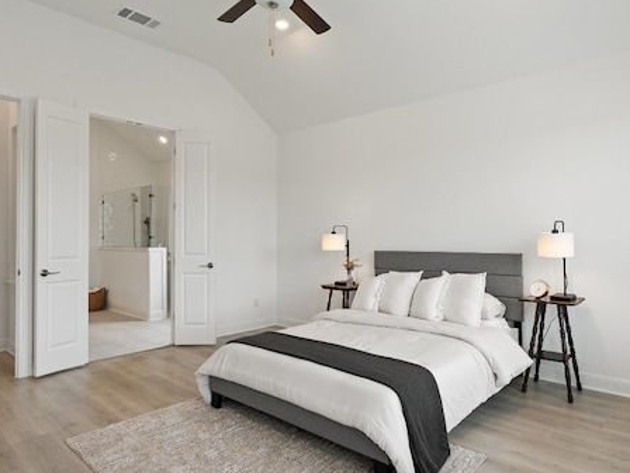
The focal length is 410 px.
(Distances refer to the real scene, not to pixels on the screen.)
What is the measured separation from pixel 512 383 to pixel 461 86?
3.07 m

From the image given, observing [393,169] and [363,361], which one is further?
[393,169]

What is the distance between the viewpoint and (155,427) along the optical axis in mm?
3052

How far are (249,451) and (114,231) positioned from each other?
693 centimetres

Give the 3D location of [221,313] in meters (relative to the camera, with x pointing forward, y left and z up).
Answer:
(5.89, 1.27, -1.06)

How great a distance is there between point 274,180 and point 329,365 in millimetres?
4383

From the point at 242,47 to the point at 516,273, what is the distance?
4072 mm

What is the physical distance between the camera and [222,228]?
5.97 metres

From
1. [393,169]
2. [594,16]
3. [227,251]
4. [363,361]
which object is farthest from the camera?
[227,251]

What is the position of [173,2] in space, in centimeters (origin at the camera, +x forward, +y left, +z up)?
(425, 139, 233)

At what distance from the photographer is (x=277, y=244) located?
259 inches

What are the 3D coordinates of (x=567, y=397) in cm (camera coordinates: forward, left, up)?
(328, -212, -135)

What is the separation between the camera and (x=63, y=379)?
4182 millimetres

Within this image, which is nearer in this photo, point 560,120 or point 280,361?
point 280,361

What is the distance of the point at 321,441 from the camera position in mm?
2754

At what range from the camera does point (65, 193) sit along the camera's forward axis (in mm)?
4477

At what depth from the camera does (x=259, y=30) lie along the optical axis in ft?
15.2

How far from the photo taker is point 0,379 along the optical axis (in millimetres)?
4189

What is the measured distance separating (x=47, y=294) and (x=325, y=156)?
143 inches

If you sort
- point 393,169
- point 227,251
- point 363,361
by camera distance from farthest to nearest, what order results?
point 227,251
point 393,169
point 363,361

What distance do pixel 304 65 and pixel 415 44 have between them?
149 cm

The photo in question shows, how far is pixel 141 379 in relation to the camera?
411 centimetres

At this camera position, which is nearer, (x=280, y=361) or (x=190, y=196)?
(x=280, y=361)
